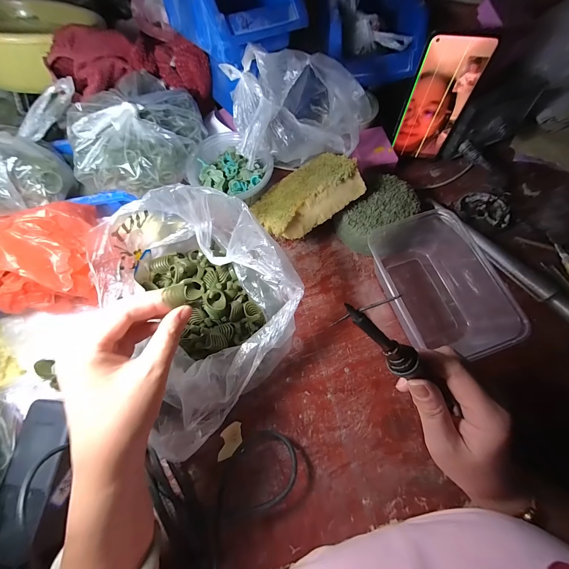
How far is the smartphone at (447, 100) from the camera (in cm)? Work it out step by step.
Edge pixels: (468, 35), (402, 155)
Real size across the line of sight ~ 18.0 cm
Apparent size = sqrt((468 - 402)**2 + (155 - 35)**2) = 137 px
Focal length ~ 270 px
Distance from the camera = focal length * real size / apparent size = 270 * 18.0 / 137 = 35.5 cm
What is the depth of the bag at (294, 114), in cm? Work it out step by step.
Edge pixels: (233, 107), (369, 107)
Real size across the line of sight ~ 16.9 cm
Apparent size = 369 - 233 = 136 px
Distance from the camera = focal length * real size / apparent size = 270 * 16.9 / 136 = 33.6 cm
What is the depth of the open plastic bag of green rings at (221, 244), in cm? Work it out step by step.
Edge pixels: (124, 204), (210, 436)
Real size across the line of sight ~ 26.0 cm
Apparent size = sqrt((210 - 124)**2 + (436 - 204)**2) = 247 px
Distance from the camera = focal length * real size / apparent size = 270 * 26.0 / 247 = 28.4 cm
